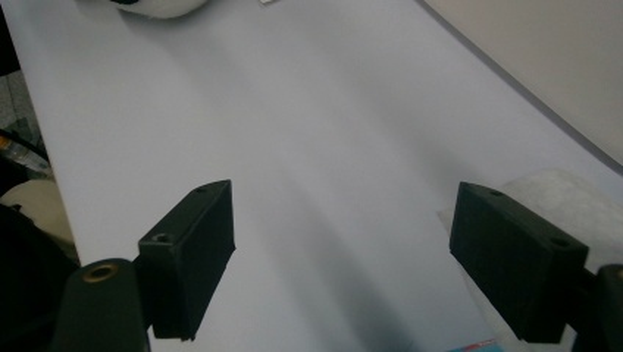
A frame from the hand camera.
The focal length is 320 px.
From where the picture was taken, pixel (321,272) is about 177 millimeters away.
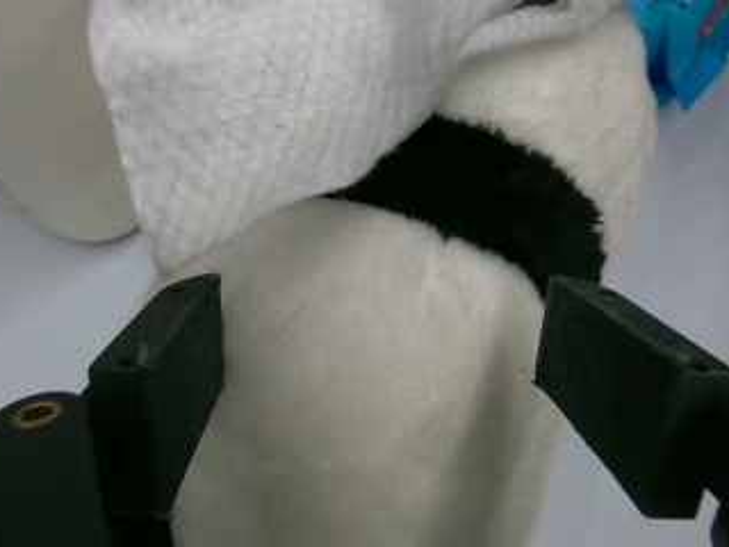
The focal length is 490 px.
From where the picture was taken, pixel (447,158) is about 136 millimeters away.
